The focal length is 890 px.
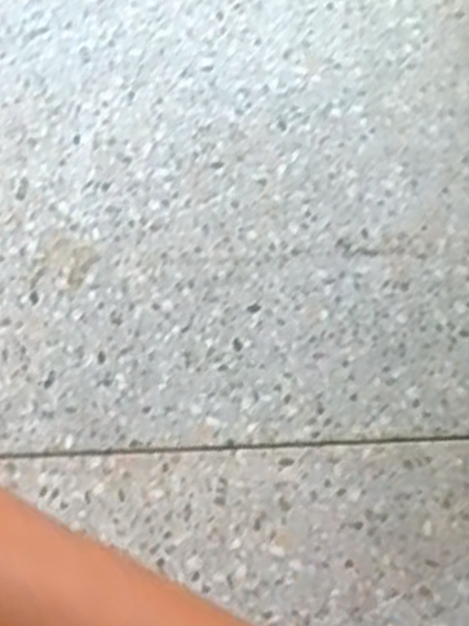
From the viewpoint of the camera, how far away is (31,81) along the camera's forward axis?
717mm

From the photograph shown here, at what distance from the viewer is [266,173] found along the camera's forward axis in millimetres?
681

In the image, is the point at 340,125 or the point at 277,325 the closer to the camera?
the point at 277,325

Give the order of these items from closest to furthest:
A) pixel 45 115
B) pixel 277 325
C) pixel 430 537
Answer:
1. pixel 430 537
2. pixel 277 325
3. pixel 45 115

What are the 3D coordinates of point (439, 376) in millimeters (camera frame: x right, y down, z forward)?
(141, 43, 615)

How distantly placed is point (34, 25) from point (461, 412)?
1.537ft

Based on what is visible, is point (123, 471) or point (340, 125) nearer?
point (123, 471)

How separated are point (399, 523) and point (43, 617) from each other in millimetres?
414

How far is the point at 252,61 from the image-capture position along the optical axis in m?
0.729

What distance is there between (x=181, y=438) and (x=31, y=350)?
0.403 ft

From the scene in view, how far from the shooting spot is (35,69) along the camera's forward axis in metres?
0.721

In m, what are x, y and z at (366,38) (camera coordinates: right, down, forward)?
(0.111, -0.232, 0.742)

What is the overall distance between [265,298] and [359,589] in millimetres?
205

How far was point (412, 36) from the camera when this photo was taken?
74.2 cm

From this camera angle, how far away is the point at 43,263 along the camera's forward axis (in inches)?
25.38

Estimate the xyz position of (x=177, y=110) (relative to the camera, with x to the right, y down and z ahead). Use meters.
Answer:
(-0.046, -0.163, 0.707)

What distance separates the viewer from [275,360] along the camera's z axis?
2.029 ft

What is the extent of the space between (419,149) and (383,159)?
3.1 cm

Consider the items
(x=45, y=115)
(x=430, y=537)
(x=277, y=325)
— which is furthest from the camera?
(x=45, y=115)

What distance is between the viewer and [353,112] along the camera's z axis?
708mm

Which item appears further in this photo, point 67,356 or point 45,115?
point 45,115

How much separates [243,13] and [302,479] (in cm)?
40.3

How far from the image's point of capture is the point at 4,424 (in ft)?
1.959
